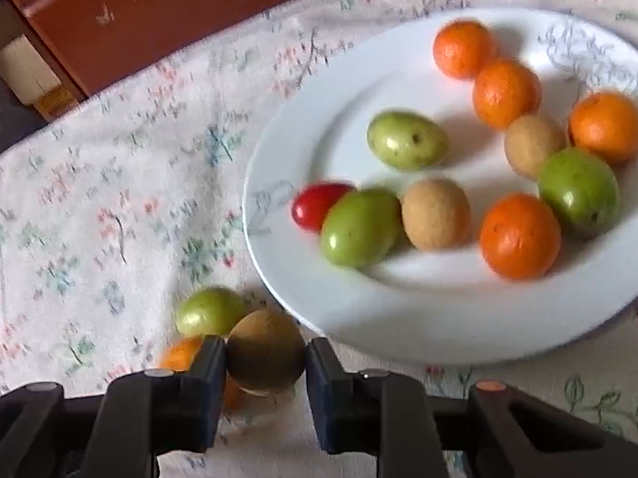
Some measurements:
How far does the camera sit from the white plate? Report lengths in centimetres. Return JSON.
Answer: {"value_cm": 19}
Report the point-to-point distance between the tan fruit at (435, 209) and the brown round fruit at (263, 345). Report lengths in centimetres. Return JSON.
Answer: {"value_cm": 9}
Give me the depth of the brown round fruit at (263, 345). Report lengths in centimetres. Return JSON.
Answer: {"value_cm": 14}
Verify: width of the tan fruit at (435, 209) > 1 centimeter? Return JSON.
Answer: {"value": true}
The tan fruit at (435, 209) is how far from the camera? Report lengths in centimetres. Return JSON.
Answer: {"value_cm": 19}
